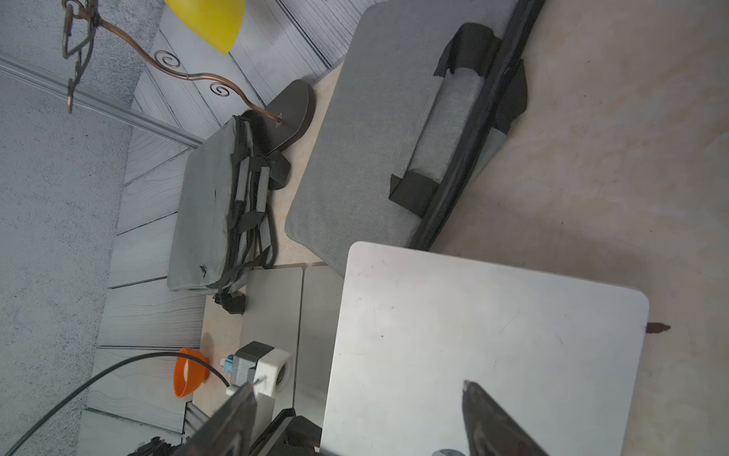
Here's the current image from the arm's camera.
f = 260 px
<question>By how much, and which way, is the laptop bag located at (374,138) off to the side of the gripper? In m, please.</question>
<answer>Right by 0.016 m.</answer>
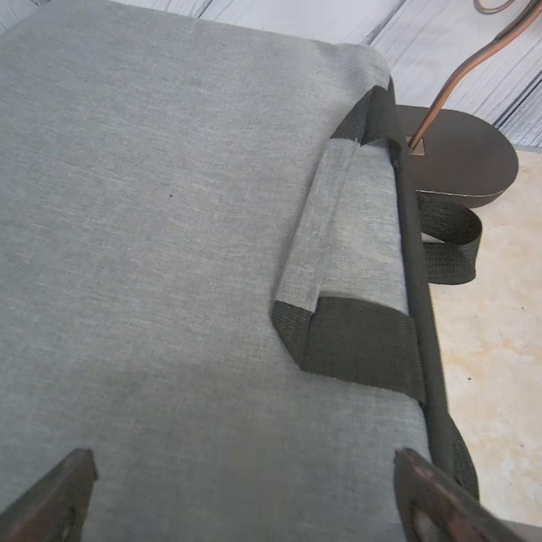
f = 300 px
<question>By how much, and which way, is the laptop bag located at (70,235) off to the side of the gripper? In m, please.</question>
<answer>Left by 0.081 m.</answer>
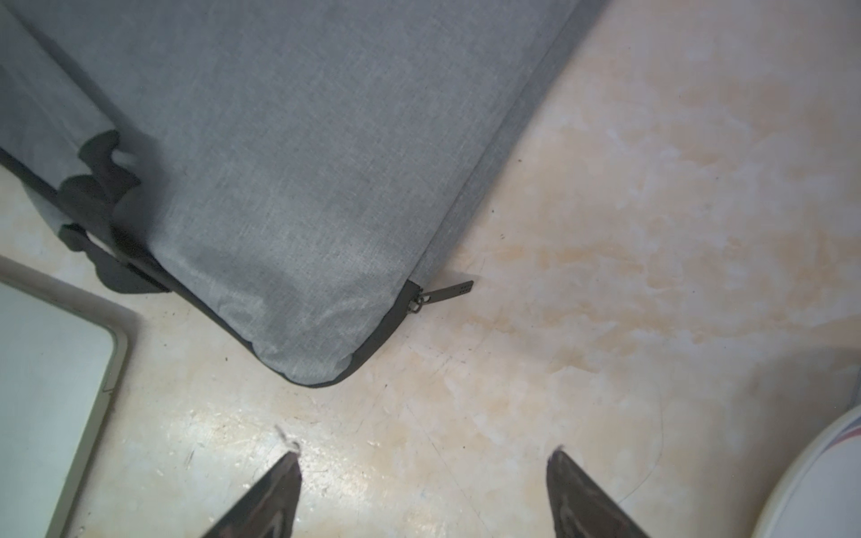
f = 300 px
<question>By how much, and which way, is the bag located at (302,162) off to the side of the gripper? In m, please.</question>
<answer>Left by 0.064 m.</answer>
